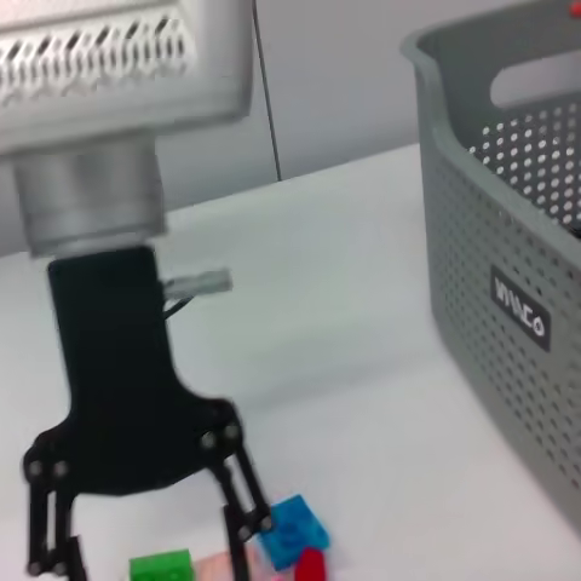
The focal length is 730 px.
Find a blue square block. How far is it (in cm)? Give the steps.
Position in the image: (297, 531)
Edge pixels: (263, 545), (316, 519)
Span in pixels = √((316 - 263)² + (545 - 519)²) = 59 px
True span ≈ 3.1 cm
Depth = focal length × true span / span in pixels = 730 × 3.1 / 59 = 38.4 cm
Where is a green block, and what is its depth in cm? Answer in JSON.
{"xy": [178, 563], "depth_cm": 37.8}
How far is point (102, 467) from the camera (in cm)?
29.1
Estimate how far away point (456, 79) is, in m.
0.466
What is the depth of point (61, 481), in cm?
29.3
